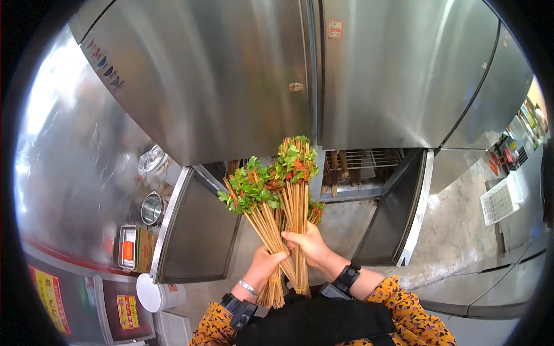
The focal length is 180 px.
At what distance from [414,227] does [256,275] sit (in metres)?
0.53

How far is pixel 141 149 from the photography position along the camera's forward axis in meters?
1.43

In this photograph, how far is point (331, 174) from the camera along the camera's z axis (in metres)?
1.27

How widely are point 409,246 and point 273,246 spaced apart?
0.45m

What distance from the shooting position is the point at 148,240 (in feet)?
3.90

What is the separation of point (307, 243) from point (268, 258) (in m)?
0.09

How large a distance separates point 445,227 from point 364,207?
2.996ft

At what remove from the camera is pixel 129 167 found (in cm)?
132.7

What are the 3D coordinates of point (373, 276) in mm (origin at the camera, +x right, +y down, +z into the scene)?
(185, 197, 301)

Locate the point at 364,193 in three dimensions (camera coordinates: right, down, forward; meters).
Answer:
(0.602, 0.082, 1.269)

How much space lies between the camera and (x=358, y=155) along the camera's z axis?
1113 mm

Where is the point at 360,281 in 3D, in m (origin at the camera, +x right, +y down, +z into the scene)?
(0.152, 0.199, 0.297)

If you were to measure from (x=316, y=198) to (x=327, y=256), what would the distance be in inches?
31.32

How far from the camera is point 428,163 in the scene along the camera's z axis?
57.9 centimetres

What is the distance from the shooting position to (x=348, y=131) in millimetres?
1002

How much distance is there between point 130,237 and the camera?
3.467 feet

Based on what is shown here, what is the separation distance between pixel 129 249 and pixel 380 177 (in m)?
2.17

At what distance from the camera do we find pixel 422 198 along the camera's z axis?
522 millimetres
